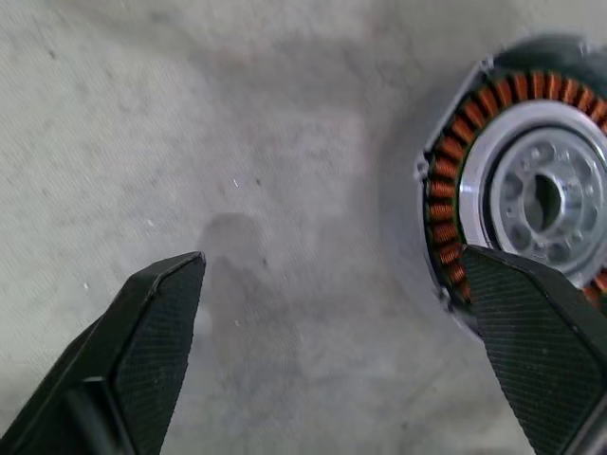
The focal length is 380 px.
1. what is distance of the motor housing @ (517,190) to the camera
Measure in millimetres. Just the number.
119
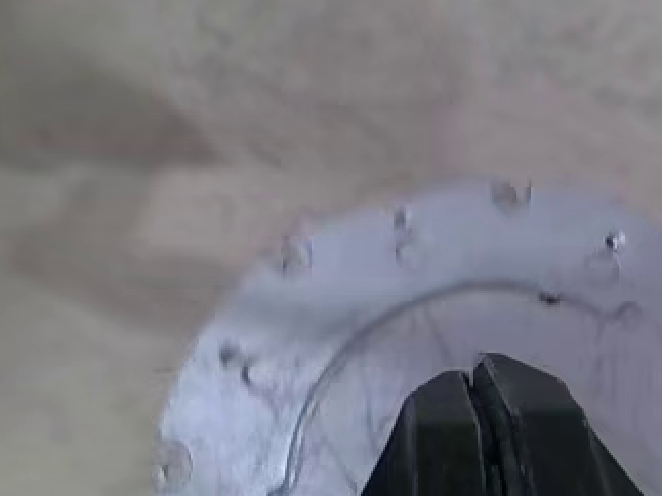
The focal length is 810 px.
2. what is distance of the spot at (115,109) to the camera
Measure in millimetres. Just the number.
205
